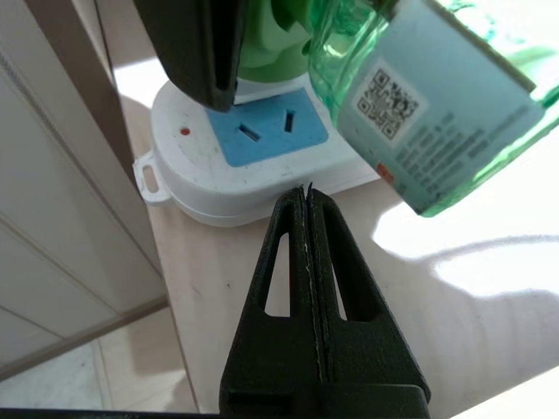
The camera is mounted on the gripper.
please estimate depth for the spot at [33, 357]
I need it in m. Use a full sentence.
Relative to the camera, the spot at [33, 357] sits at a depth of 0.787 metres.
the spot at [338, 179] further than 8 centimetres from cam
Yes
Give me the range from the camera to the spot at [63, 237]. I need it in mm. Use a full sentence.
The distance between the lens and the spot at [63, 237] is 556 millimetres.
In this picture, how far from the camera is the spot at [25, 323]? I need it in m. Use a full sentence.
In camera coordinates, the spot at [25, 323] has a depth of 0.682 metres.
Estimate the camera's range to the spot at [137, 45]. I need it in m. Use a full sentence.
The spot at [137, 45] is at a depth of 0.230 metres.
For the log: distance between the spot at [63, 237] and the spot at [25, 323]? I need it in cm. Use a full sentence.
The estimated distance from the spot at [25, 323] to the spot at [63, 237] is 25.4 centimetres.
